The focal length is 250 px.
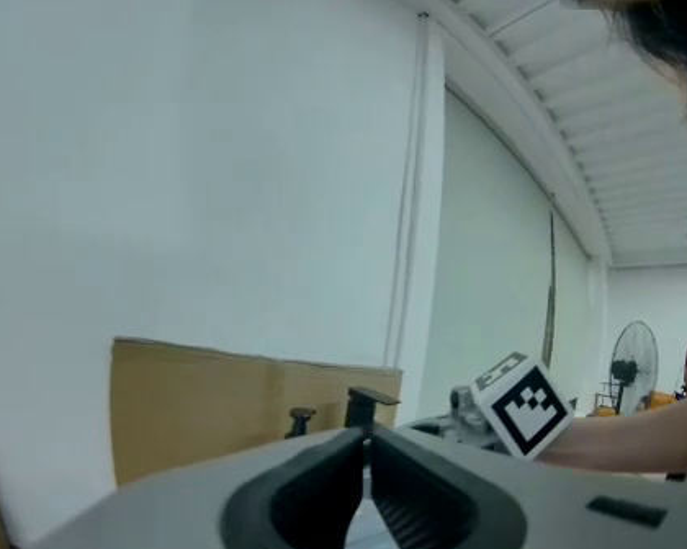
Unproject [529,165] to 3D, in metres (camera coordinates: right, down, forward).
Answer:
(1.434, -0.907, 1.595)

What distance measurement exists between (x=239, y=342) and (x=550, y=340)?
2.268 metres

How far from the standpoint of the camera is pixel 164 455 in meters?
0.315

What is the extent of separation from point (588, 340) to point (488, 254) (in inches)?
106.01

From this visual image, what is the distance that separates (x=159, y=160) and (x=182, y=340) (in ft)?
1.122

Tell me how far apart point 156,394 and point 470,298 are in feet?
3.945

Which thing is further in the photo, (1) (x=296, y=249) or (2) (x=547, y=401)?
(1) (x=296, y=249)

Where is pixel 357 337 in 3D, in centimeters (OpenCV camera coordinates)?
(3.2, 14.6, 55.7)

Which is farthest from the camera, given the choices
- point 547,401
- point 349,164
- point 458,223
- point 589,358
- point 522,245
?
point 589,358

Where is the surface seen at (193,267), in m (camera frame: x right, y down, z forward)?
(-0.271, -0.018, 0.417)

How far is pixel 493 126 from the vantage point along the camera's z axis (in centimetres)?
138.9

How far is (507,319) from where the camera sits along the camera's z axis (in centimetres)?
126.1

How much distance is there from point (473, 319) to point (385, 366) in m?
0.743

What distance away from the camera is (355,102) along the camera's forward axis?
25.61 inches

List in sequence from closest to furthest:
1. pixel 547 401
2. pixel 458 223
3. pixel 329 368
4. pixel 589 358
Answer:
pixel 547 401
pixel 329 368
pixel 458 223
pixel 589 358

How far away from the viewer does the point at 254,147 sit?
0.498 meters

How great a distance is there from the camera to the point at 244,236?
1.539ft

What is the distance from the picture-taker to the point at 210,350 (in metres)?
0.400

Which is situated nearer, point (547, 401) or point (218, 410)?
point (547, 401)

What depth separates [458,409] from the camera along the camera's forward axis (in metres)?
0.199

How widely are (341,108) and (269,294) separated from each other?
0.532 m

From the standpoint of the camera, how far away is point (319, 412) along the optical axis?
0.454 m

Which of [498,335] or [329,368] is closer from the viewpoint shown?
[329,368]
